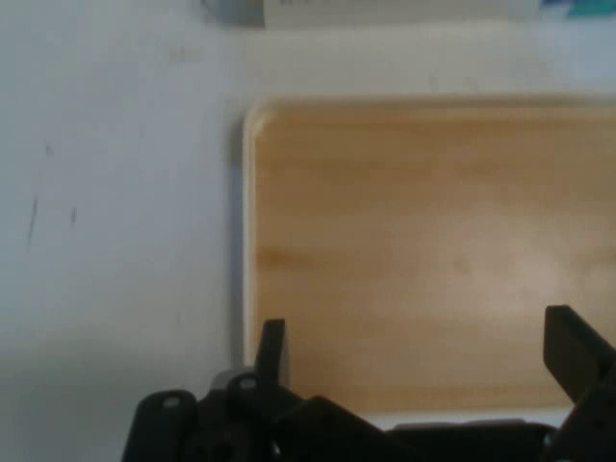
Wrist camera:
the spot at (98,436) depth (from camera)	33.3 cm
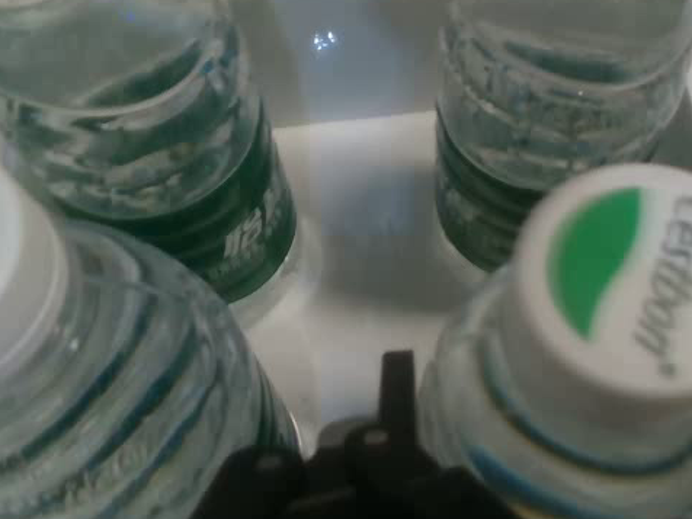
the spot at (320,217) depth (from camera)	31.7 cm
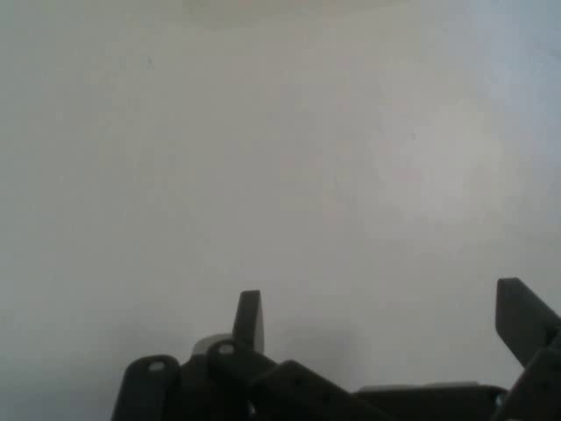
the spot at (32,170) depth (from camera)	29.6 cm
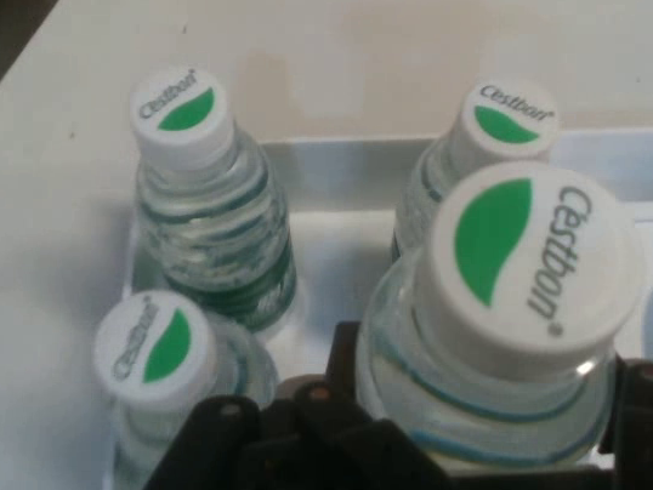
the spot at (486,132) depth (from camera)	24.3 cm
